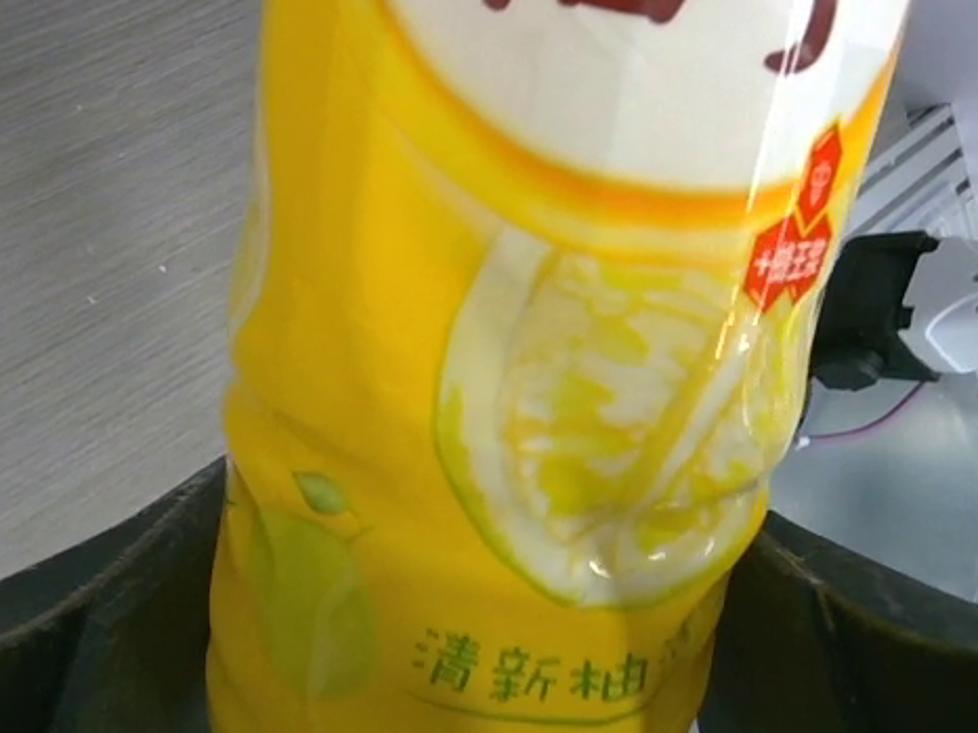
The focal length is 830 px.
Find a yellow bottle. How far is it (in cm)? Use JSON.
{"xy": [571, 99], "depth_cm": 6.9}
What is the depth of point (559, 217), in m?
0.073
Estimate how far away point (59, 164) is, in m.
0.362
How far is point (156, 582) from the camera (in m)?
0.097
